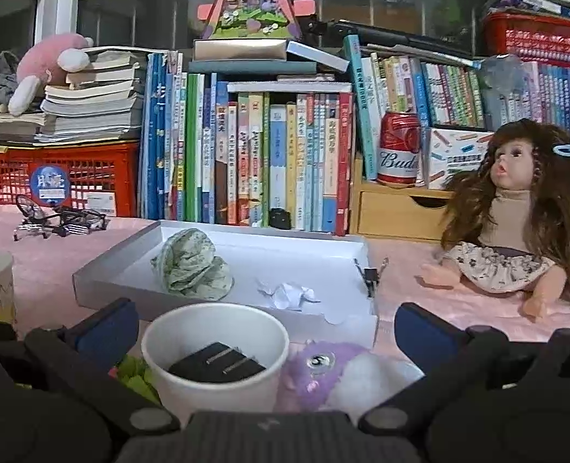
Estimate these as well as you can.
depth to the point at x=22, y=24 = 744 mm.
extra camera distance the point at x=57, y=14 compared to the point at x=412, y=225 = 187 mm.
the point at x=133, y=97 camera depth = 616 mm.
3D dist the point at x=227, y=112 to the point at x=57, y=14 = 633 mm.
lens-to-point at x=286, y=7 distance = 653 mm.
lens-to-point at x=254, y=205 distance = 708 mm.
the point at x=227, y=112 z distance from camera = 658 mm.
